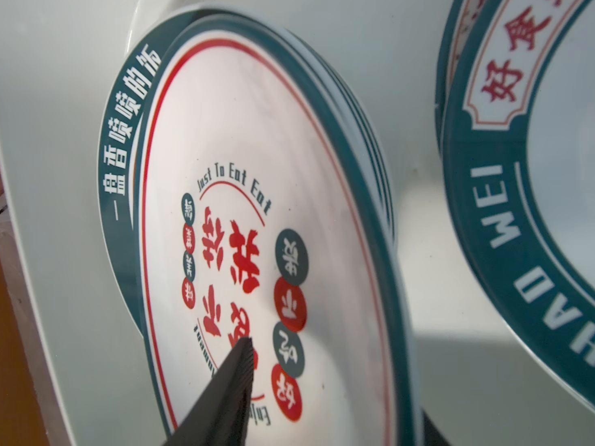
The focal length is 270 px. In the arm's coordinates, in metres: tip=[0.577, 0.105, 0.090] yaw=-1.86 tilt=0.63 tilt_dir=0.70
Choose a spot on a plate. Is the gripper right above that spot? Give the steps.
Plate: pixel (572, 161)
Going straight down, the gripper lands at: (311, 341)
Gap right in the picture ≈ 0.076 m
Gap up in the picture ≈ 0.060 m
Picture right, in the arm's axes = (cos(yaw), sin(yaw)) = (cos(-1.86), sin(-1.86)) = (-0.285, -0.958)
Picture up, in the arm's axes = (-sin(yaw), cos(yaw)) = (0.958, -0.285)
Move = gap right × picture right + gap up × picture up = 0.076 × (-0.285, -0.958) + 0.060 × (0.958, -0.285) = (0.036, -0.090) m
New position = tip + move = (0.577, 0.105) + (0.036, -0.090) = (0.613, 0.015) m
Length of the move = √(0.036² + (-0.090)²) = 0.097 m
Lined up (within 0.02 m)? 0.097 ≥ 0.02, so no
